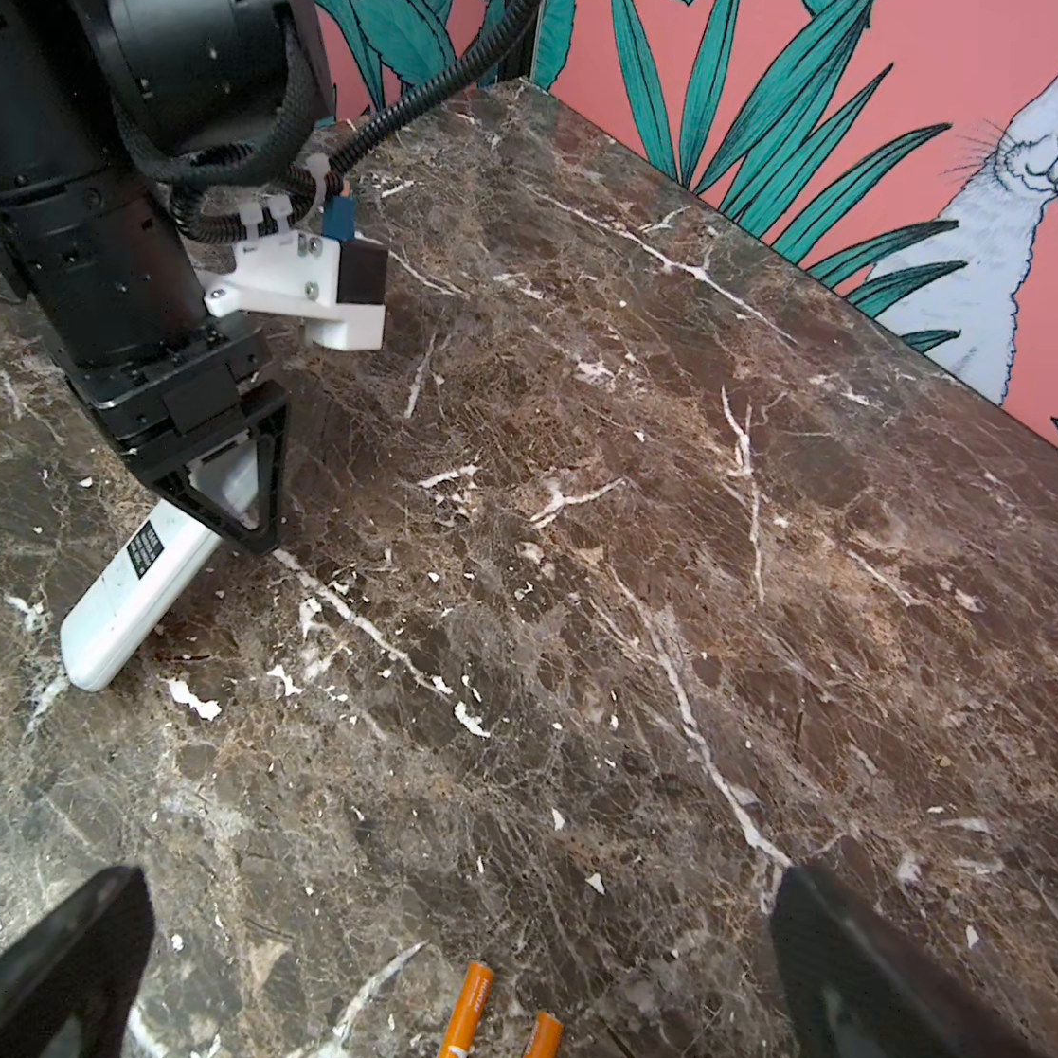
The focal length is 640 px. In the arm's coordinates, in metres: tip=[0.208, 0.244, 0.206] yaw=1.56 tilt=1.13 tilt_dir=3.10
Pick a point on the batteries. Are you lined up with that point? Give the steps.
Batteries: at (464, 1022)
Spot straight below the gripper: (409, 1007)
Offset right in the picture ≈ 0.021 m
Offset up in the picture ≈ -0.005 m
Picture right, in the arm's axes = (cos(yaw), sin(yaw)) = (cos(1.56), sin(1.56)) = (0.011, 1.000)
Picture up, in the arm's axes = (-sin(yaw), cos(yaw)) = (-1.000, 0.011)
Move = offset right × picture right + offset up × picture up = 0.021 × (0.011, 1.000) + (-0.005) × (-1.000, 0.011) = (0.005, 0.021) m
New position = tip + move = (0.208, 0.244) + (0.005, 0.021) = (0.213, 0.265) m
Distance to move = √(0.005² + 0.021²) = 0.022 m
Lined up (within 0.02 m)? 0.022 ≥ 0.02, so no
